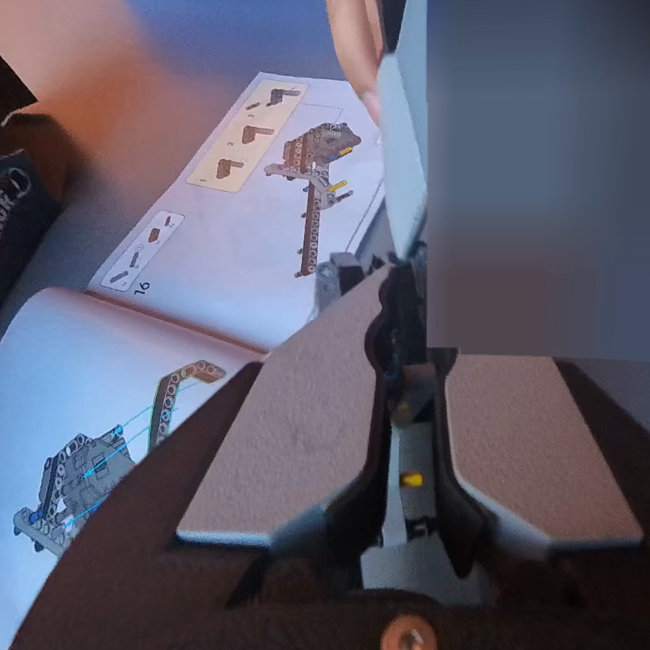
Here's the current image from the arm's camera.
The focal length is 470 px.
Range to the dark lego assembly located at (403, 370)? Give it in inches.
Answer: The depth is 5.0 inches.
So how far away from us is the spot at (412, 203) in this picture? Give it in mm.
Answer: Maybe 152 millimetres.
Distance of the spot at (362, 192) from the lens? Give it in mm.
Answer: Estimated at 262 millimetres.
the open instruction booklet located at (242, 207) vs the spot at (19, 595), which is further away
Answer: I'd go with the open instruction booklet located at (242, 207).
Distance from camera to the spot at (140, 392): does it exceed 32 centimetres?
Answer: No
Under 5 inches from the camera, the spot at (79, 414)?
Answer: No
